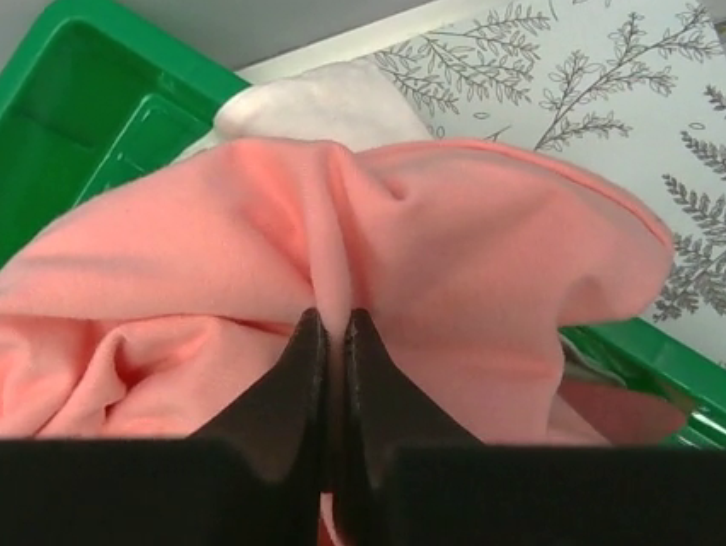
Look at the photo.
Operator: Depth to the spot at pixel (420, 234), please.
Robot: 14.7cm
Operator: Can you estimate how far the spot at pixel (132, 256) is from the spot at pixel (420, 234)?
Robot: 6.3cm
Operator: Depth estimate for the spot at pixel (377, 367), please.
Robot: 10.8cm
Operator: What distance is there between the spot at pixel (449, 173) and the spot at pixel (443, 58)?
Robot: 13.5cm
Operator: From the camera, how far is the spot at pixel (128, 156)?
Robot: 27.0cm
